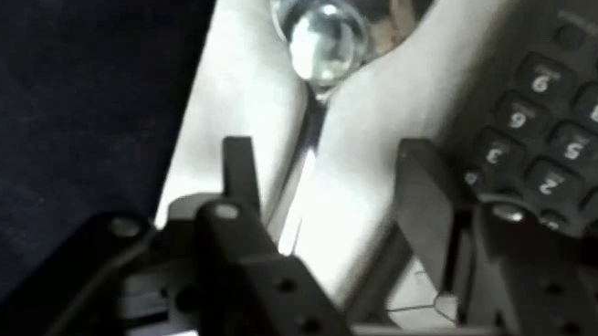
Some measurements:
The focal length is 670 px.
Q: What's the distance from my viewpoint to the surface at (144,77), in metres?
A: Roughly 0.176 metres.
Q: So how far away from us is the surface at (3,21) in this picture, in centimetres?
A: Roughly 17.0 centimetres.
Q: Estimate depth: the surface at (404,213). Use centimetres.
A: Roughly 17.3 centimetres.
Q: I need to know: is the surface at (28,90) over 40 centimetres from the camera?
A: No.
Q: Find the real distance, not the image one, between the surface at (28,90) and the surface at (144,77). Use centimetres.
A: Roughly 3.4 centimetres.
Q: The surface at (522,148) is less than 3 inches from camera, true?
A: No.
